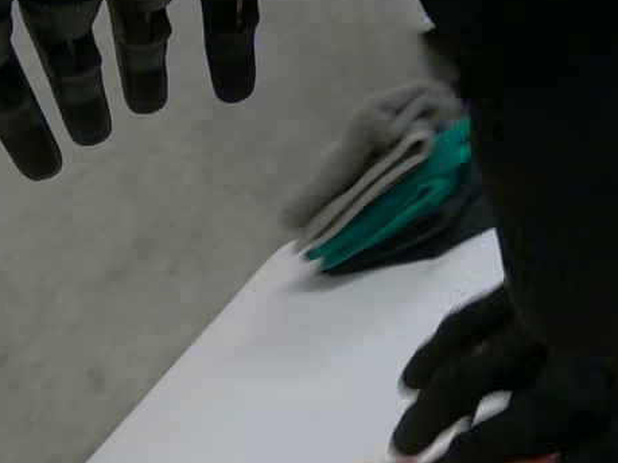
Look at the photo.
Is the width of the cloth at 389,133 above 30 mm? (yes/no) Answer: yes
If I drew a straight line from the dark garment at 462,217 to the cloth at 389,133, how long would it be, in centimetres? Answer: Looks like 11.8 cm.
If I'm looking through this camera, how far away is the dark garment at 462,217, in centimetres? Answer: Roughly 55.8 cm.
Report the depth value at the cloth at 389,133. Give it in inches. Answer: The depth is 21.1 in.
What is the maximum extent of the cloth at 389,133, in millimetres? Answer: That's around 234 mm.
